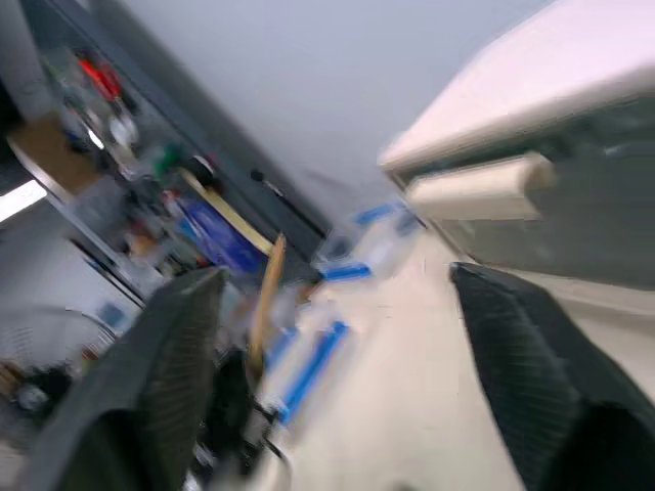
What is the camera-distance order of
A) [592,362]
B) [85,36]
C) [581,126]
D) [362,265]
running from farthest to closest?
1. [85,36]
2. [362,265]
3. [581,126]
4. [592,362]

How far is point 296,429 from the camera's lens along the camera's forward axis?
514 mm

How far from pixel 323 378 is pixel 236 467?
30.8 centimetres

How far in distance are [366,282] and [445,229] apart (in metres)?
0.31

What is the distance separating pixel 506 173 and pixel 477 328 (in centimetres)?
16.0

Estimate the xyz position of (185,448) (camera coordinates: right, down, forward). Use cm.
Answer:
(-2.5, 3.7, 7.2)

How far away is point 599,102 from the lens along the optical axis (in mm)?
191

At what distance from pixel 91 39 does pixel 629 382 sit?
1.26m

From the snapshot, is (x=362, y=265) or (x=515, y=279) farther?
(x=362, y=265)

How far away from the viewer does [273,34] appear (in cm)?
88.6

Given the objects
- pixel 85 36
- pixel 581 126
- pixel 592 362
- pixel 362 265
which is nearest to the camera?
pixel 592 362

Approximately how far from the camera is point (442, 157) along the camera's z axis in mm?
321

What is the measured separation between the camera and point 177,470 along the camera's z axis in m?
0.07

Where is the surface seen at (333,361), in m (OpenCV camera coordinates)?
(0.015, 0.160, 0.552)

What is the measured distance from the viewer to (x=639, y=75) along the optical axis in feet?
0.56

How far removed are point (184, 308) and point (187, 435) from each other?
2.3cm

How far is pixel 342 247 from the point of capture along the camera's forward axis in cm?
83.4

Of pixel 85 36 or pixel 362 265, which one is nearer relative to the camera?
pixel 362 265

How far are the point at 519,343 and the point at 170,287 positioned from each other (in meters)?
0.07

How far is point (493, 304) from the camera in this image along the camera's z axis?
8.0 centimetres

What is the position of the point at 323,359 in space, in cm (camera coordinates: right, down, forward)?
(0.2, 15.3, 53.8)

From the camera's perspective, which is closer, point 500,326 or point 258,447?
point 500,326

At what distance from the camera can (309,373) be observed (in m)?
0.53
